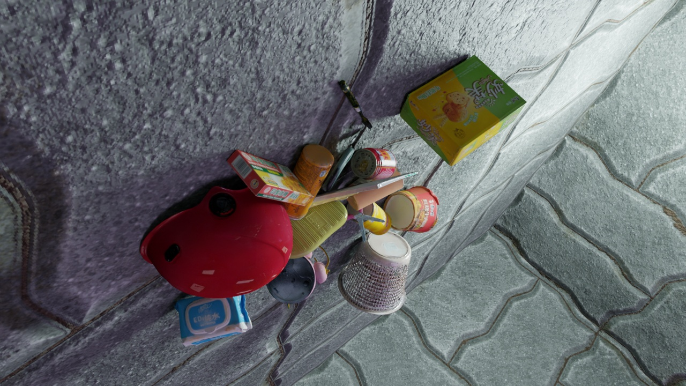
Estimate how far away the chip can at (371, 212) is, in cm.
127.9
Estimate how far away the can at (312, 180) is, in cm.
88.6
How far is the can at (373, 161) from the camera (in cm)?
103.2
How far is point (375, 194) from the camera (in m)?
1.087
